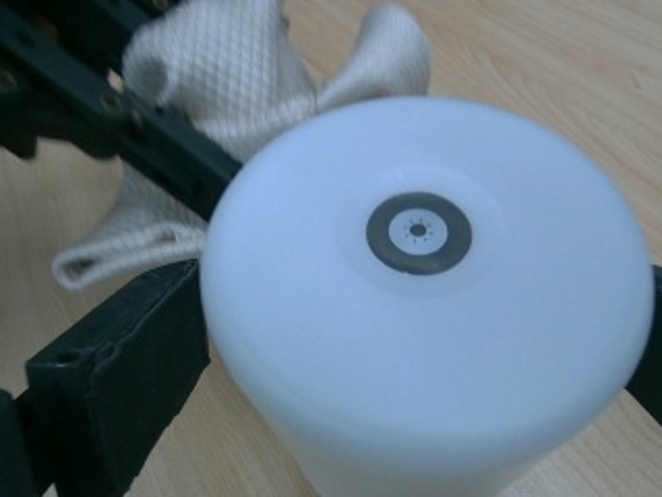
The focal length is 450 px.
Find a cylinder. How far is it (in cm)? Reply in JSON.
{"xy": [425, 311], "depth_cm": 6.2}
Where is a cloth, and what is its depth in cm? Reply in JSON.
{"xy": [238, 71], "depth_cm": 12.3}
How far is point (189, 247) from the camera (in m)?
0.139
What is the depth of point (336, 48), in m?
0.341
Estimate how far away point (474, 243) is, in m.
0.068
